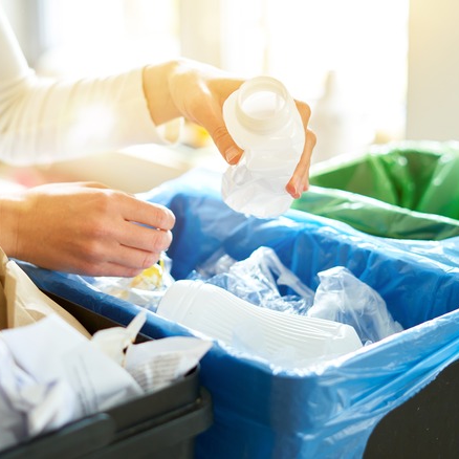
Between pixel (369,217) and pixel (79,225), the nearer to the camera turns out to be pixel (79,225).
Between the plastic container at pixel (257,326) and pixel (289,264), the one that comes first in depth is the plastic container at pixel (257,326).
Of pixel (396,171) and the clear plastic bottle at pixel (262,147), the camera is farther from pixel (396,171).
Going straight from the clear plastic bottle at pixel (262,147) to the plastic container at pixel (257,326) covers 0.16 metres.
